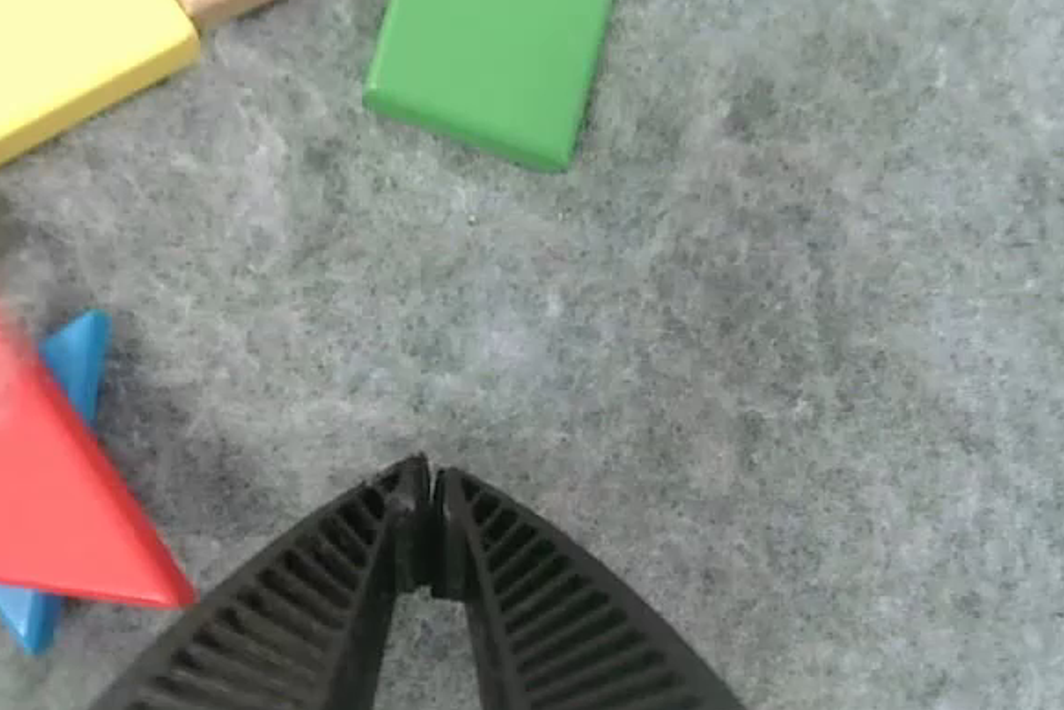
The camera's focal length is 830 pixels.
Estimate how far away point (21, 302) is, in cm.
12.3
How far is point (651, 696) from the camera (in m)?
0.082
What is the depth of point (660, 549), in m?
0.140
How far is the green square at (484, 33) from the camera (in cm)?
13.3
